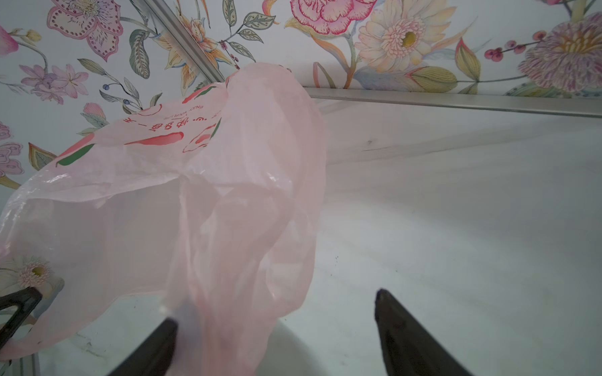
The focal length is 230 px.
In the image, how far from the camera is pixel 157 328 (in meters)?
0.072

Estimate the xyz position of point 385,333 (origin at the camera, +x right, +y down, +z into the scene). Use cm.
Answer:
(3.2, 5.1, 9.1)

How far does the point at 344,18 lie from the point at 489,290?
0.382 metres

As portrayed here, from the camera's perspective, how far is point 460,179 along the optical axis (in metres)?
0.286

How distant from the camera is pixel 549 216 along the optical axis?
0.240 metres

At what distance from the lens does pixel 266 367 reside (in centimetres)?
28.0

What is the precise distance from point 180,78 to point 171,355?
70.9cm

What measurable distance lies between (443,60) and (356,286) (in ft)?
1.063

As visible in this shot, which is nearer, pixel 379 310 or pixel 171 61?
pixel 379 310

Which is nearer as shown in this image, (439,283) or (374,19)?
(439,283)

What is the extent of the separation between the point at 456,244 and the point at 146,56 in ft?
2.384

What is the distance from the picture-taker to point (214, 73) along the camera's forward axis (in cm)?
65.4

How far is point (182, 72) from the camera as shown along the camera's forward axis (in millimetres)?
608

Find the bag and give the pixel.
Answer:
(201, 192)

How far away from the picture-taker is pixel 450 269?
0.252 m

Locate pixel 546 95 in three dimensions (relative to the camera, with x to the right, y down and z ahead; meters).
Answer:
(0.320, -0.114, 0.309)

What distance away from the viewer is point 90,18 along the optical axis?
435 mm

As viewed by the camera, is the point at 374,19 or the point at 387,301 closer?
the point at 387,301
